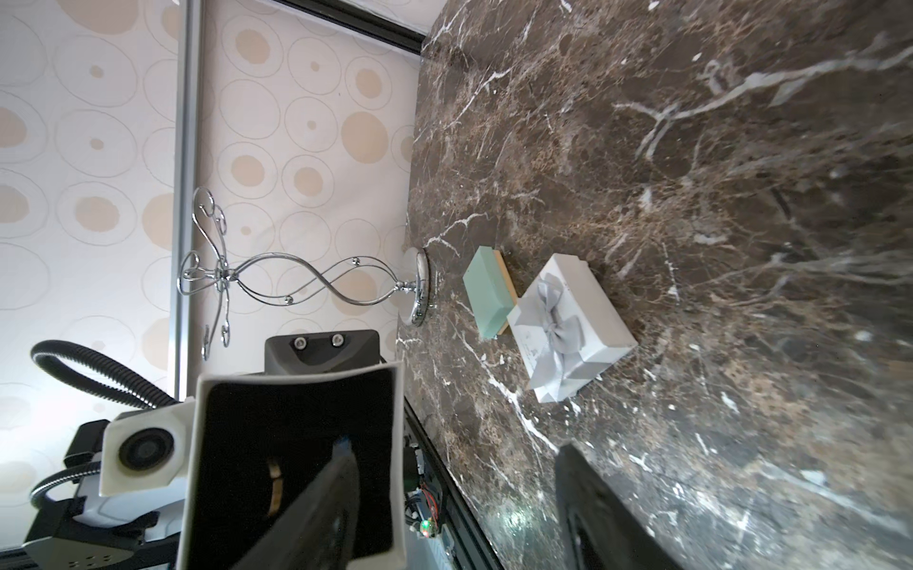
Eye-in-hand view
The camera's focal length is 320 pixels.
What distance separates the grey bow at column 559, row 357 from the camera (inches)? 8 in.
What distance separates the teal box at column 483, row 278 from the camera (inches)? 13 in.
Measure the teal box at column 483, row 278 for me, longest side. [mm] 83 mm.
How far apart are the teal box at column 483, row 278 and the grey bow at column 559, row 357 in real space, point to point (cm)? 14 cm.
